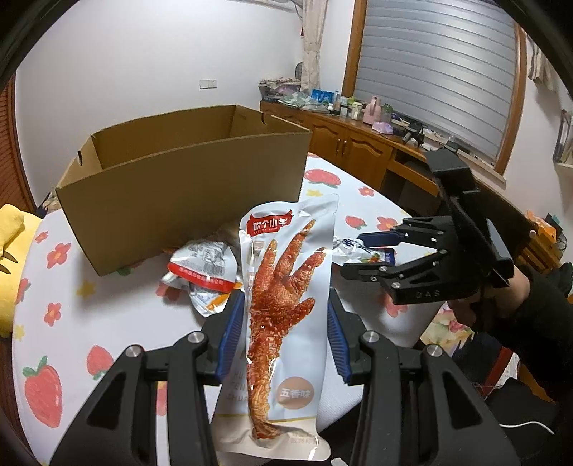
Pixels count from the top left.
1. What's the distance from my viewpoint to the point at (460,145)?
Options: 1.072 m | 2.547 m | 0.695 m | 1.652 m
1.072 m
2. What's the distance from my viewpoint to the tall white chicken-foot pouch located at (283,315)?
Options: 0.194 m | 0.039 m | 0.113 m | 0.066 m
0.113 m
3. What's the distance from my viewpoint to the cardboard box located at (179,179)?
Options: 0.103 m | 0.690 m | 0.194 m | 0.366 m
0.194 m
4. What's the distance from my viewpoint to the point at (128,251)?
Options: 0.077 m | 0.125 m | 0.201 m
0.201 m
5. What's the distance from my viewpoint to the point at (155,203)?
Options: 0.299 m | 0.192 m
0.192 m
6. What's the distance from my viewpoint to the point at (282,244)?
Options: 0.137 m | 0.067 m
0.137 m
7. closer one? the point at (424,104) / the point at (234,141)
Options: the point at (424,104) | the point at (234,141)
the point at (234,141)
